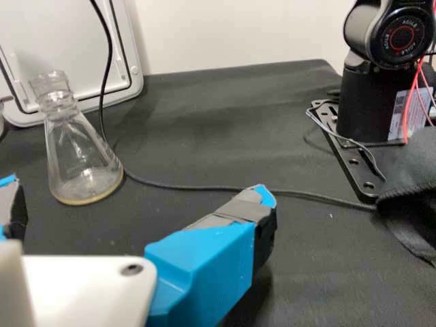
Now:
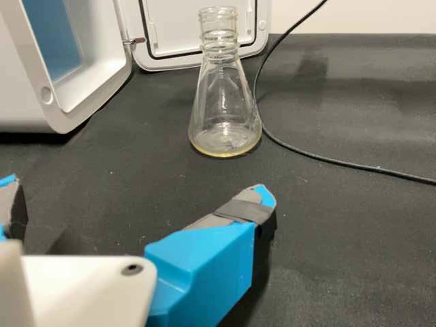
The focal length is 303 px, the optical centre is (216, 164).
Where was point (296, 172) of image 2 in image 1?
[153, 203]
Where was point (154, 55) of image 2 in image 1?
[26, 110]
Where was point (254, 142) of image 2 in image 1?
[117, 183]
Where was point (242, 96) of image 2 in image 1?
[93, 144]
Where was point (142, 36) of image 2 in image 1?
[9, 94]
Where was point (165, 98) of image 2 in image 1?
[38, 152]
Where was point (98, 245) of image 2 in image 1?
out of view
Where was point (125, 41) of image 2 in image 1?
out of view
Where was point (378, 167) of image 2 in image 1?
[219, 186]
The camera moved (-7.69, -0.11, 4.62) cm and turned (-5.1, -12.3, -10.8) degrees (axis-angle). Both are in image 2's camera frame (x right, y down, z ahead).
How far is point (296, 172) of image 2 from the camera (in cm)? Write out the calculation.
Same point in image 1: (153, 203)
Lens distortion: small
With the camera's turn undone = (153, 203) rotated by (5.1, 12.3, 10.8) degrees = (215, 169)
Parallax in x = 215 - 296 = -81 px
Pixels from centre = 215 - 216 = -1 px
Depth = (focal length × move right - pixels from centre × move ahead) / parallax = (303 × (-7.69) - (-1) × 4.62) / (-81) = (-2330.07 - (-4.62)) / (-81) = -2325.45 / (-81) = 28.7 cm
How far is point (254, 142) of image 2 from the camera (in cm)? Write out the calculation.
Same point in image 1: (117, 183)
Lens distortion: small
With the camera's turn undone = (117, 183) rotated by (5.1, 12.3, 10.8) degrees = (186, 144)
Parallax in x = 186 - 254 = -68 px
Pixels from centre = 186 - 216 = -30 px
Depth = (focal length × move right - pixels from centre × move ahead) / parallax = (303 × (-7.69) - (-30) × 4.62) / (-68) = (-2330.07 - (-138.6)) / (-68) = -2191.47 / (-68) = 32.2 cm
